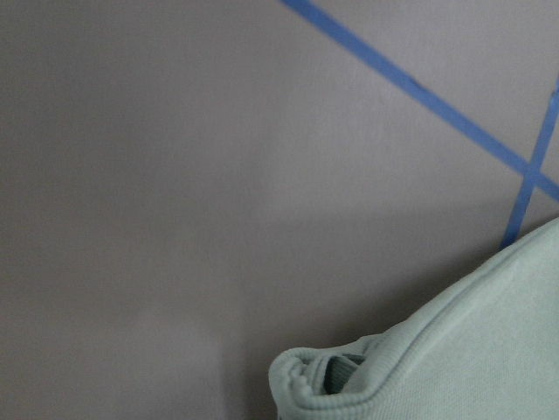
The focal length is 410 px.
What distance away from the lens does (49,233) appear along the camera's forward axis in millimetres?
178

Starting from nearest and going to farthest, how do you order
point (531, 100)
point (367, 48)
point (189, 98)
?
point (189, 98) < point (367, 48) < point (531, 100)

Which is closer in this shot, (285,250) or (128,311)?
(128,311)

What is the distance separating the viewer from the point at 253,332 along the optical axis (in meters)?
0.201

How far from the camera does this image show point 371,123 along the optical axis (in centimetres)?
22.8

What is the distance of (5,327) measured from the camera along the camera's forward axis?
0.566ft

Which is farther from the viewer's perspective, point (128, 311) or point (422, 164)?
point (422, 164)

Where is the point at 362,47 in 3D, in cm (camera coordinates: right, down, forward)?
(4.6, -9.3, 23.0)

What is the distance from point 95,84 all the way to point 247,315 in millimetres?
130

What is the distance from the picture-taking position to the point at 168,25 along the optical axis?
7.78 inches

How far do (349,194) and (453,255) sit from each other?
0.075 meters

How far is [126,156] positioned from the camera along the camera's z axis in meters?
0.189

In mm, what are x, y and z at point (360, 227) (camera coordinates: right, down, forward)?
(44, 8, 223)

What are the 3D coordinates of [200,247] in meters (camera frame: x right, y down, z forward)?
(-0.038, 0.017, 0.196)

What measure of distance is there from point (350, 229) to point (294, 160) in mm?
48

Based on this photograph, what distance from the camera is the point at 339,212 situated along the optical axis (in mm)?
220

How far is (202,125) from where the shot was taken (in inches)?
7.91

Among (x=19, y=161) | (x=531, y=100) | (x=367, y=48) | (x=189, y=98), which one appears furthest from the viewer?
(x=531, y=100)

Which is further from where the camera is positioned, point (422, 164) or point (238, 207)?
point (422, 164)

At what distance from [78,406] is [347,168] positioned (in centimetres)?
17.2

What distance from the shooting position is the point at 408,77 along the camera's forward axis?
238mm

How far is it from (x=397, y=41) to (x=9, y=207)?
0.219 metres

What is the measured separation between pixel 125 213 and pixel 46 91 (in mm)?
64
